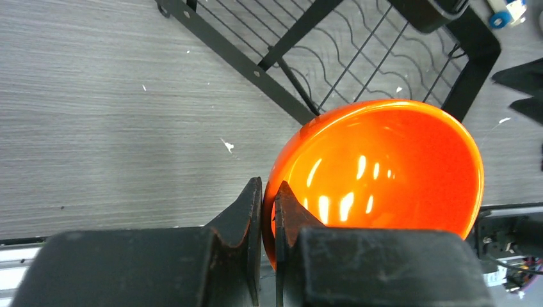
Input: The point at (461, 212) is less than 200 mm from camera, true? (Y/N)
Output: Y.
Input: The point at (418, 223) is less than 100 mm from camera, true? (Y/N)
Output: N.
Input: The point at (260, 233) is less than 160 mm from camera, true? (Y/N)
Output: Y.
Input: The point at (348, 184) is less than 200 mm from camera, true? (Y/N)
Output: Y.
